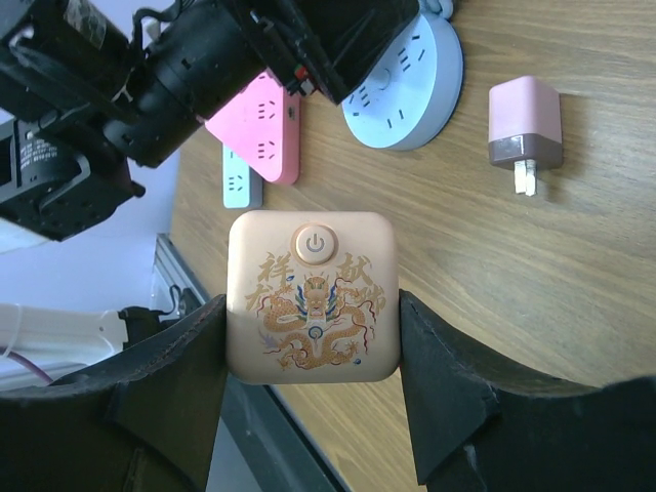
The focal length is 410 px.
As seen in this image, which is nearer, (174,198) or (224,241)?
(224,241)

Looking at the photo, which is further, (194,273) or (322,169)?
(194,273)

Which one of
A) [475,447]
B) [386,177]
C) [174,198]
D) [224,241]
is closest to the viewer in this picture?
[475,447]

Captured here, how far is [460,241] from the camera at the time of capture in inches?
11.28

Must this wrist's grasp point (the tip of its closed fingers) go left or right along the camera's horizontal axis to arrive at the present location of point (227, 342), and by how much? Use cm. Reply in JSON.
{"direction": "left", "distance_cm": 2.7}

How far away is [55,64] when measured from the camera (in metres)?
0.193

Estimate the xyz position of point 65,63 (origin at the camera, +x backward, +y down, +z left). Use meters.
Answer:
(-0.195, -0.091, 0.129)

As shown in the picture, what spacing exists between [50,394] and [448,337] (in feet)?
0.261

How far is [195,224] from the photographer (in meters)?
0.691

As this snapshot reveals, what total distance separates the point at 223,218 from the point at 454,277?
1.299 ft

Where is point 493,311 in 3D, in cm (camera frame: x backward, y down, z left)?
(-26.8, 4.1, -10.9)

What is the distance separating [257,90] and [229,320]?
0.357m

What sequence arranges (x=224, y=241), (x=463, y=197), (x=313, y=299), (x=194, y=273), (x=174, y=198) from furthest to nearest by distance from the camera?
(x=174, y=198), (x=194, y=273), (x=224, y=241), (x=463, y=197), (x=313, y=299)

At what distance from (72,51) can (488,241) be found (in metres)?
0.260

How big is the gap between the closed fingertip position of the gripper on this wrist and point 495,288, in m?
0.165

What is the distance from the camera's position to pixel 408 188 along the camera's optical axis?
32.3cm

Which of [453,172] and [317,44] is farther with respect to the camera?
[453,172]

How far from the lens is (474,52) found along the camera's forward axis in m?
0.273

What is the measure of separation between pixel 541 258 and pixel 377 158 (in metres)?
0.160

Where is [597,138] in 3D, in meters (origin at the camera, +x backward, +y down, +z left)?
(-0.218, -0.060, -0.145)

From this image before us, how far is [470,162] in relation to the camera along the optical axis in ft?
0.915

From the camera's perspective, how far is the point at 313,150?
41.9cm

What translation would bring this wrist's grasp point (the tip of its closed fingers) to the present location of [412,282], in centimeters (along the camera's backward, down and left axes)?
(-17.3, 0.7, -7.1)

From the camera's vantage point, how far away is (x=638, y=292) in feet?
0.674

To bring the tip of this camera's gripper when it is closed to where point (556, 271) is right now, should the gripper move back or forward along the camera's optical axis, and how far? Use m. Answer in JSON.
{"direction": "forward", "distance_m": 0.088}

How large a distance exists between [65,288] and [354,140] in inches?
27.67

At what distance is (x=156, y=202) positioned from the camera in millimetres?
805
